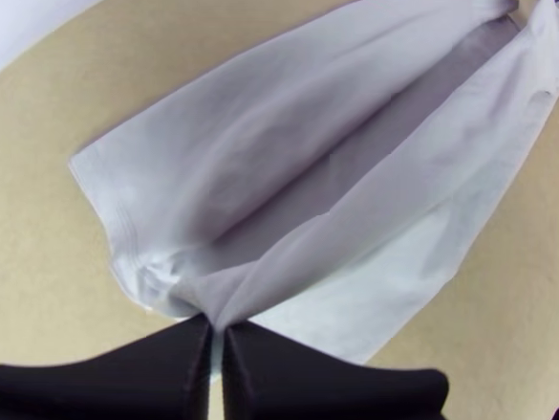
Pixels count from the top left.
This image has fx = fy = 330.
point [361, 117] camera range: 9 in
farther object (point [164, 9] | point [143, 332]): Point [164, 9]
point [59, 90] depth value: 9 in
